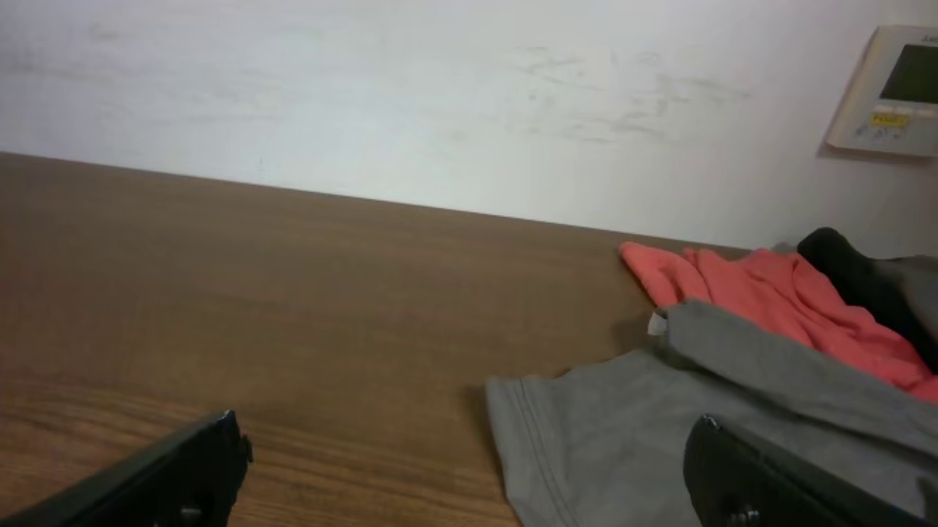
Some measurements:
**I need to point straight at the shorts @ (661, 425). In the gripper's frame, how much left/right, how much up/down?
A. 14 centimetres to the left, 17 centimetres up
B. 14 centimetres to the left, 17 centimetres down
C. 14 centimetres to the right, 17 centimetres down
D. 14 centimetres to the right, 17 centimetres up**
C.

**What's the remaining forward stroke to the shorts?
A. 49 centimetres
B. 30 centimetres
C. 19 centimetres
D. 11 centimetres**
C.

